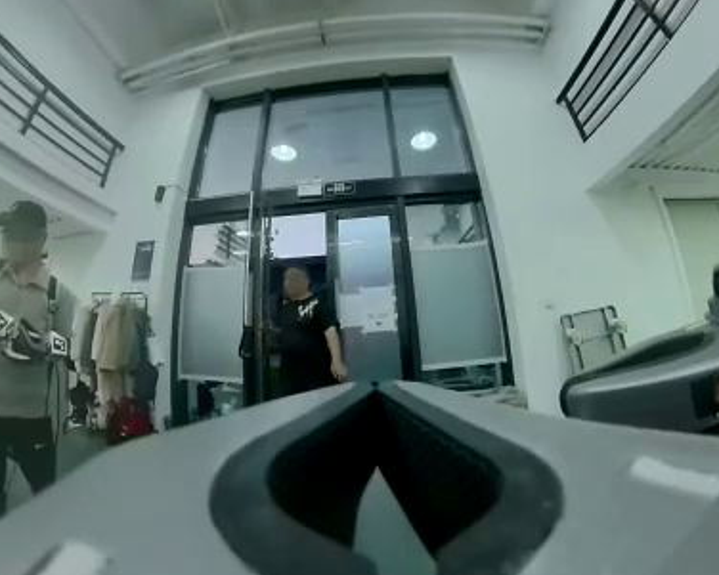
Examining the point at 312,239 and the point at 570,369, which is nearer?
the point at 570,369

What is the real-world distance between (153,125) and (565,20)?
5537mm

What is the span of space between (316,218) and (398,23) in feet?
8.826

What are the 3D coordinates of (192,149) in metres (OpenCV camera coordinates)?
(-2.118, -1.652, 3.041)

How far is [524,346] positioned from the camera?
226.9 cm

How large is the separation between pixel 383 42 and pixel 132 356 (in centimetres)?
450.7

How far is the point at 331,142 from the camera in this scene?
122.51 inches

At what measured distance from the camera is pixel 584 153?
2483 millimetres

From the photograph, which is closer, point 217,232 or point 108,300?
point 108,300

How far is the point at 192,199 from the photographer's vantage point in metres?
3.037

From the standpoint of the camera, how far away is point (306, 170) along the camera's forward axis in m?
3.061

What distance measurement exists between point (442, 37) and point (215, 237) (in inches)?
151.56

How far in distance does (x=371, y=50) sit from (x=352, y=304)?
321.5 cm

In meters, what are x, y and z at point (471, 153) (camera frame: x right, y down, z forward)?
(1.265, -1.482, 2.860)

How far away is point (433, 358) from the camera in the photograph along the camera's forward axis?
2614 millimetres

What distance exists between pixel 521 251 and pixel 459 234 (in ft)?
2.102

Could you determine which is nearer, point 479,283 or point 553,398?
point 553,398

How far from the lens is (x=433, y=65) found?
3.016 m

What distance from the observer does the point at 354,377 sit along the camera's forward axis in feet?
8.685

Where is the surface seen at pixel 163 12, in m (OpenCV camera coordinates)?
(-2.895, -3.768, 2.496)

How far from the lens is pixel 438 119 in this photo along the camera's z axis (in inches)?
120.89
